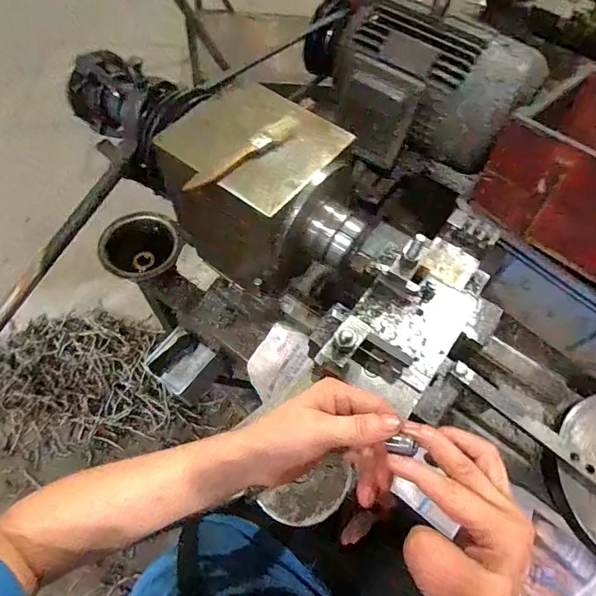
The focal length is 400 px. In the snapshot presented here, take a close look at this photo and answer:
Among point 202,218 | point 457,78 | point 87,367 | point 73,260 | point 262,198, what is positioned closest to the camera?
point 262,198

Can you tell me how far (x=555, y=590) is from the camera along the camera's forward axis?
0.49 m

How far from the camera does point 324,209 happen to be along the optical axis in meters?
0.46

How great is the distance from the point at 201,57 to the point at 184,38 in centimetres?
10.1

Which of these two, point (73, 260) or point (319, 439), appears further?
point (73, 260)

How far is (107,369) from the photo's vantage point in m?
1.22

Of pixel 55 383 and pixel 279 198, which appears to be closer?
pixel 279 198

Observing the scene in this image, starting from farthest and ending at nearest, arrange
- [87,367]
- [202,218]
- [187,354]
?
[87,367] → [187,354] → [202,218]

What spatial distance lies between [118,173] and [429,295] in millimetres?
428

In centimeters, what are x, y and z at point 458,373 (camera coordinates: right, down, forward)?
(19.3, 9.1, 48.1)

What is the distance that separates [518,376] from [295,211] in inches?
14.05

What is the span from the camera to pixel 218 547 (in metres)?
0.51

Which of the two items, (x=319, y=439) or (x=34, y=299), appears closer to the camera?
(x=319, y=439)

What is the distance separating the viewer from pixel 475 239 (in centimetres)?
55.2

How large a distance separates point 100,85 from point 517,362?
672 mm

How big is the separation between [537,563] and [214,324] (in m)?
0.56

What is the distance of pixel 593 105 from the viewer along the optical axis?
620 millimetres

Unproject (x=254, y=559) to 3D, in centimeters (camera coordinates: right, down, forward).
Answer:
(-5.4, 32.6, 49.9)

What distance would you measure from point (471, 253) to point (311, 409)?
38.5 centimetres

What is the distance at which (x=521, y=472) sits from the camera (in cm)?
46.2

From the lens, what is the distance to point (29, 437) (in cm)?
123.2

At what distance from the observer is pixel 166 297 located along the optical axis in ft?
2.35

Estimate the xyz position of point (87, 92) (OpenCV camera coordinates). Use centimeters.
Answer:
(-29.0, -28.4, 55.3)
